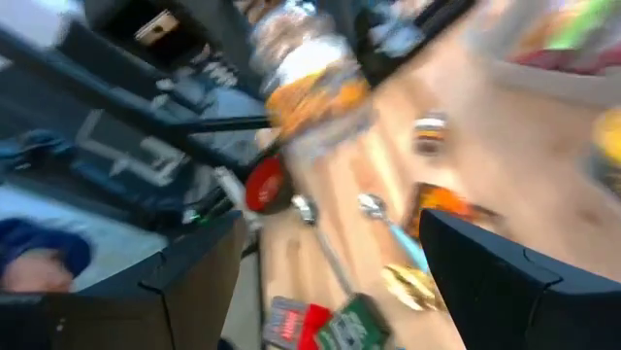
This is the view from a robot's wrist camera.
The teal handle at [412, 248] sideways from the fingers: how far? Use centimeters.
11.6cm to the right
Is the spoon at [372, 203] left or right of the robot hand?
Right
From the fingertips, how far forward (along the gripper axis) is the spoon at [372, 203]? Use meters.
About 0.316m
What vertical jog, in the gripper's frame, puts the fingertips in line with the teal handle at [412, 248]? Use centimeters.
16.7cm down
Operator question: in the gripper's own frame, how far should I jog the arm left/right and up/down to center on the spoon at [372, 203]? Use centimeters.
8.0cm to the right, then 14.6cm down
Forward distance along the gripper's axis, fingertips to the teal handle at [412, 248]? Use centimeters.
About 23.5cm
